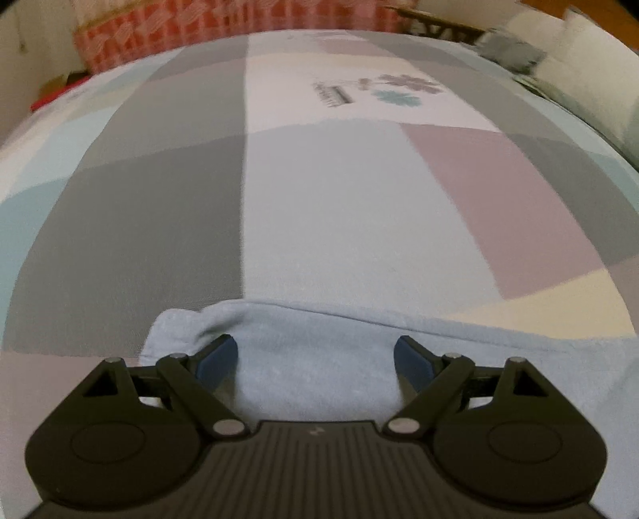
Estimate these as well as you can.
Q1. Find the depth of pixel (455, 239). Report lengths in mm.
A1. 214 millimeters

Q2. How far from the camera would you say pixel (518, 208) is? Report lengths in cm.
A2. 24.2 centimeters

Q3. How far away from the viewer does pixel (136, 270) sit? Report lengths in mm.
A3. 193 millimeters

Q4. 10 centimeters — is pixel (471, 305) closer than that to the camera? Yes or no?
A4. no

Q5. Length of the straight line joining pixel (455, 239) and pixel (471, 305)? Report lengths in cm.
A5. 5.8 centimeters

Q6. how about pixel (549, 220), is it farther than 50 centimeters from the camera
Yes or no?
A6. no

